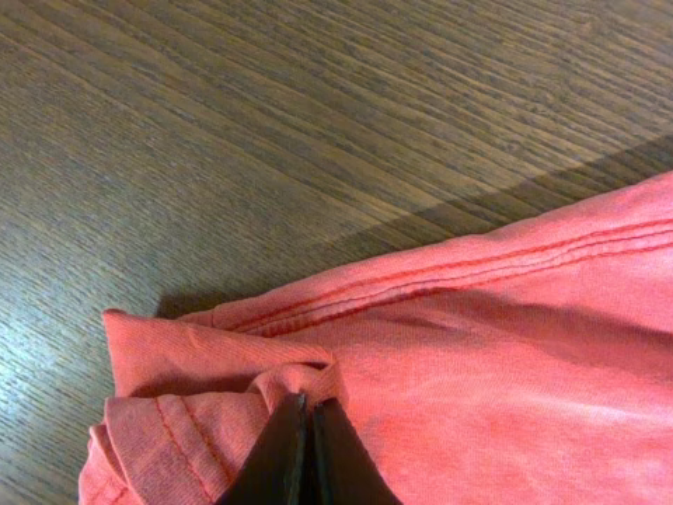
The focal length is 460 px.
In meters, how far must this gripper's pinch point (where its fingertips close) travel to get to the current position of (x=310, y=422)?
0.002

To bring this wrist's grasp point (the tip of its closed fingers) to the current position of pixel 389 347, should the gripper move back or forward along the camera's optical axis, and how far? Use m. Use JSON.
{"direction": "forward", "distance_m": 0.038}

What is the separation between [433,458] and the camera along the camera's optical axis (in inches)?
5.68

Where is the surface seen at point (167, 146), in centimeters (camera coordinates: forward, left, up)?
(15.3, 5.9, 3.7)

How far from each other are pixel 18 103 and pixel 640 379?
0.732ft

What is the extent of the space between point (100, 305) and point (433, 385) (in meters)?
0.117

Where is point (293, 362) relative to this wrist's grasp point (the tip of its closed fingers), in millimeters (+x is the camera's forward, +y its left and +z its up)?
(37, 6, 3)

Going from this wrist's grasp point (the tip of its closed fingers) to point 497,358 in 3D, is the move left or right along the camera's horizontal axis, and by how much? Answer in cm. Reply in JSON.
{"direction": "right", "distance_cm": 5.2}

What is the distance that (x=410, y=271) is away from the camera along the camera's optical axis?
13.6 cm

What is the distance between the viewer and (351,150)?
0.147 metres

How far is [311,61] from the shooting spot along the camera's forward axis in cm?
14.8

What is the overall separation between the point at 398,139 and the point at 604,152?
61 millimetres

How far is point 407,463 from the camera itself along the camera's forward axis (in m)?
0.145

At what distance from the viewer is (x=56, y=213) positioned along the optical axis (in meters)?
0.158

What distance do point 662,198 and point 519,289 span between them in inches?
1.73

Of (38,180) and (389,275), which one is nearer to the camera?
(389,275)

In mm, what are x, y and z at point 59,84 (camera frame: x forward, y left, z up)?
(157, 100, 61)

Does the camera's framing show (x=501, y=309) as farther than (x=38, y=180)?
No

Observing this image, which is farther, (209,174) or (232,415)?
(209,174)

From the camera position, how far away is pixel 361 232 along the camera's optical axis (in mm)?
148

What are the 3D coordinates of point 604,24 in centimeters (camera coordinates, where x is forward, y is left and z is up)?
(13.8, -7.9, 6.7)

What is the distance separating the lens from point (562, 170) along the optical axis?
141 millimetres

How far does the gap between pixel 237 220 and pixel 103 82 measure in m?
0.070

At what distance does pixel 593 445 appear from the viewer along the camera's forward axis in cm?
14.0
